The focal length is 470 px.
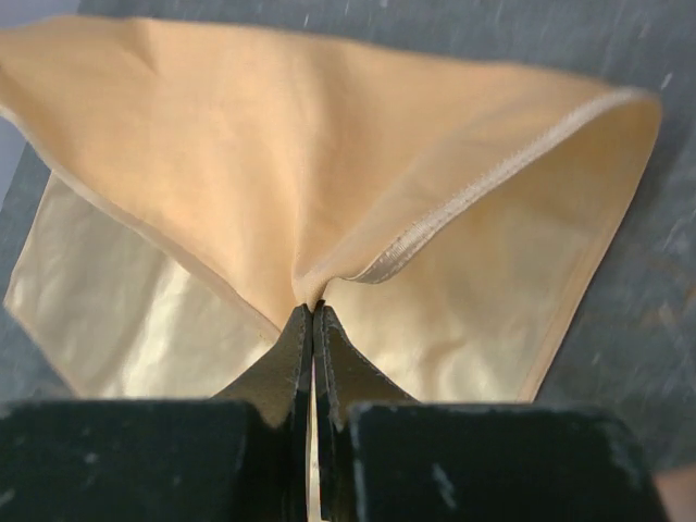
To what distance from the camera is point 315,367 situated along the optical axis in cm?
10.0

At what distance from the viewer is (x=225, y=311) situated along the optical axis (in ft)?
0.993

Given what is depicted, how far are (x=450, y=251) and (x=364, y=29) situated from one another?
0.513 feet

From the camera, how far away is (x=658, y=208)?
0.193m

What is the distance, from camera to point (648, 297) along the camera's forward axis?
0.188 meters

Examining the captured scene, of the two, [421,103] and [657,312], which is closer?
[657,312]

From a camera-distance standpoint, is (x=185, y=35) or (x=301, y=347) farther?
(x=185, y=35)

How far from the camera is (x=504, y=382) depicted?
8.13 inches

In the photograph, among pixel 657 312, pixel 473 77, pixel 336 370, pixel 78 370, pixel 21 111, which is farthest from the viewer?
pixel 78 370

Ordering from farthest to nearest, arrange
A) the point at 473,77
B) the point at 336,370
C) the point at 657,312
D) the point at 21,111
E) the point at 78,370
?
the point at 78,370, the point at 21,111, the point at 473,77, the point at 657,312, the point at 336,370

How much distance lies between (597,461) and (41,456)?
38mm

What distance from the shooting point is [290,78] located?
0.279 metres

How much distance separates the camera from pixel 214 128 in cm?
29.5

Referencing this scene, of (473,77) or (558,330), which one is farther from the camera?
(473,77)

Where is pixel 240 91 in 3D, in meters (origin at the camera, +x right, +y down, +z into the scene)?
(-0.068, -0.108, 0.295)

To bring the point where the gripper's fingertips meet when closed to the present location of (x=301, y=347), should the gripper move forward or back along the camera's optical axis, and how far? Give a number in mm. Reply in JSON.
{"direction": "back", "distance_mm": 43}

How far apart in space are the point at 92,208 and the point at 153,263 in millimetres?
116

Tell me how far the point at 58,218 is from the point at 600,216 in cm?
46.1

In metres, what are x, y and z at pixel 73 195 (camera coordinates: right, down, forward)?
(-0.266, -0.064, 0.438)

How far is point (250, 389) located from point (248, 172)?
0.687 ft

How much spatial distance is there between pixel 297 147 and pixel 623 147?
153 millimetres

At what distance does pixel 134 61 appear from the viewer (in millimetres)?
338

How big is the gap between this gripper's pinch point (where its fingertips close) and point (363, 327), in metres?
0.098

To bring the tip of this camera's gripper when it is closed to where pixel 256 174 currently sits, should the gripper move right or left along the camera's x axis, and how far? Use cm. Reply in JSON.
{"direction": "left", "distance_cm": 4.3}

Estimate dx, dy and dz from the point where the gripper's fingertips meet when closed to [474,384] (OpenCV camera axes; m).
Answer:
(0.067, 0.038, 0.063)

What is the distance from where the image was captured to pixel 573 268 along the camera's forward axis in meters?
0.202

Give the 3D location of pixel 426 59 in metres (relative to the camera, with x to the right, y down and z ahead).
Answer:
(0.042, -0.109, 0.256)
